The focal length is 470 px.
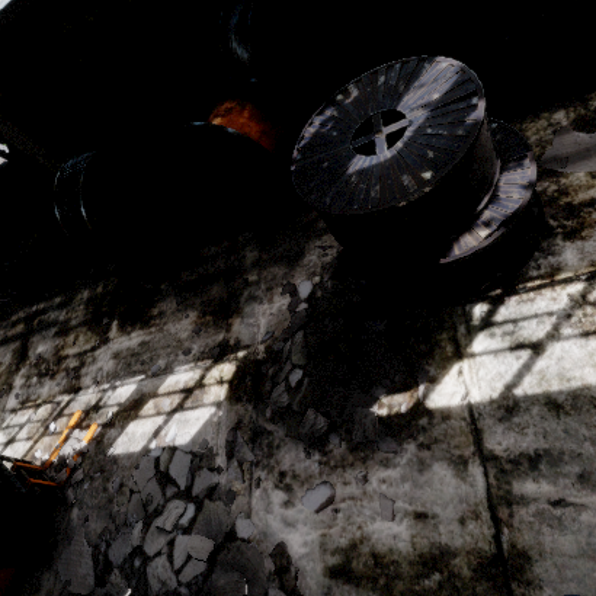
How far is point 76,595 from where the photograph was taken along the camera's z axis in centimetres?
631

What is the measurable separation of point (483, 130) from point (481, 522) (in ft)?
12.1

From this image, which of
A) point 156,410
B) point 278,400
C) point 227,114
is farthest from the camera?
point 156,410

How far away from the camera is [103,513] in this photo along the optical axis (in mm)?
6716

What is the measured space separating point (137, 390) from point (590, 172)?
702cm

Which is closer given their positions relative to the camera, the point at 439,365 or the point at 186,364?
the point at 439,365

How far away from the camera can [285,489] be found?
18.2 feet

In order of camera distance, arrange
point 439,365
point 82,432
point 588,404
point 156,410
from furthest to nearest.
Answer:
point 82,432
point 156,410
point 439,365
point 588,404

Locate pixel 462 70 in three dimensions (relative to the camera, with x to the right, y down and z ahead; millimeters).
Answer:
(1645, -2286, 4706)

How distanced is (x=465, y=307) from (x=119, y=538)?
5521 millimetres

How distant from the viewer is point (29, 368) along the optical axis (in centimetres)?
943

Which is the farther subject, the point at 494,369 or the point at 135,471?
the point at 135,471

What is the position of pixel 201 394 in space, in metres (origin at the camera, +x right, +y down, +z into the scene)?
(-1.44, 1.43, 6.84)

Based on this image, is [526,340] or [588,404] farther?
[526,340]

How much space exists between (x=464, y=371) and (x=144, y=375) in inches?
198

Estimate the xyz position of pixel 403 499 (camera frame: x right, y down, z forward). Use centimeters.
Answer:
(107, 207, 487)

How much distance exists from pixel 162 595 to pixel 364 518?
2563mm

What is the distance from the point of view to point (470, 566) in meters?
4.34

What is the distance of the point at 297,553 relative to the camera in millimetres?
5138

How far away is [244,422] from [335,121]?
3.98m

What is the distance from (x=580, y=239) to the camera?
205 inches

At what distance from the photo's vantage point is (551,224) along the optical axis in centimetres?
543

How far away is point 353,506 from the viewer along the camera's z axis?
5071 millimetres
